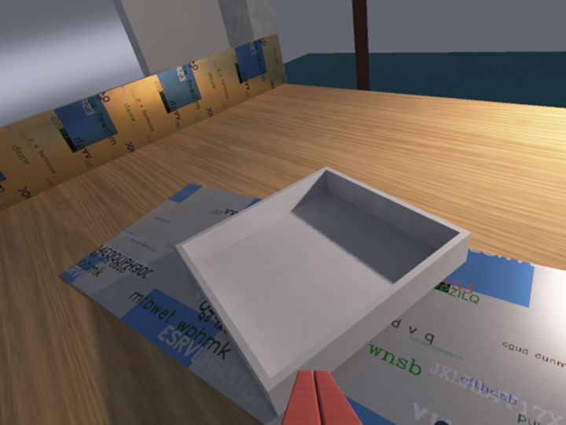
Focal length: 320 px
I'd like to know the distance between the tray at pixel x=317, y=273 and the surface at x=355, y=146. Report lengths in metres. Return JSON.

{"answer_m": 0.378}

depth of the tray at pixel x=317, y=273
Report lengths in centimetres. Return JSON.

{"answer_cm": 42.8}

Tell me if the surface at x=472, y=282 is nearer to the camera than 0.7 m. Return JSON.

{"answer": true}

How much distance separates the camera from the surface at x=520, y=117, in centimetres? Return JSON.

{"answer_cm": 67.3}

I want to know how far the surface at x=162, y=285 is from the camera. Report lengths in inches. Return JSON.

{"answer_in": 18.6}

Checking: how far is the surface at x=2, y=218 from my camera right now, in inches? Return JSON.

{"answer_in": 30.1}

